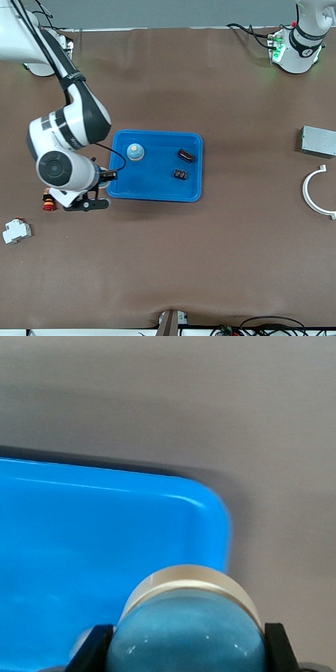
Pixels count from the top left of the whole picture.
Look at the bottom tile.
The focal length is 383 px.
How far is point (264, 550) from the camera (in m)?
0.294
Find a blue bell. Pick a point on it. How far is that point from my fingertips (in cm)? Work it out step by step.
Where the fingertips would meet: pixel (187, 640), depth ≈ 16.4 cm
Blue bell: pixel (186, 648), depth ≈ 12.1 cm
Forward = object depth - fingertip depth = 12.1 - 16.4 = -4.3 cm
Right of the fingertips ≈ 0.2 cm
Down from the fingertips ≈ -1.3 cm
Distance = √(forward² + right² + down²) = √((-4.3)² + 0.2² + (-1.3)²) = 4.5 cm
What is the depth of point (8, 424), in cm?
26.5
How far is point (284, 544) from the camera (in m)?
0.291
